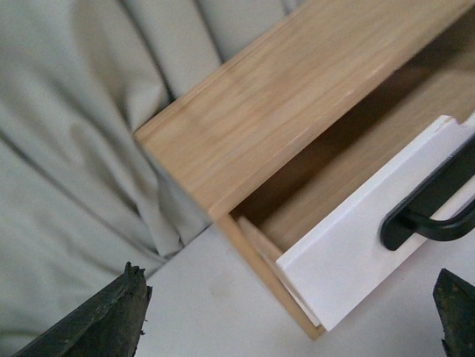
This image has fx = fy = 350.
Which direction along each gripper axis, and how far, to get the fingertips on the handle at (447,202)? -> right: 124 mm, then down: 45 mm, then forward: 133 mm
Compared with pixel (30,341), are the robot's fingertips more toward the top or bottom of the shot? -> top
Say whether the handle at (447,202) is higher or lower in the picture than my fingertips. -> higher
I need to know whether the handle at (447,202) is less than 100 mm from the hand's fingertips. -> no
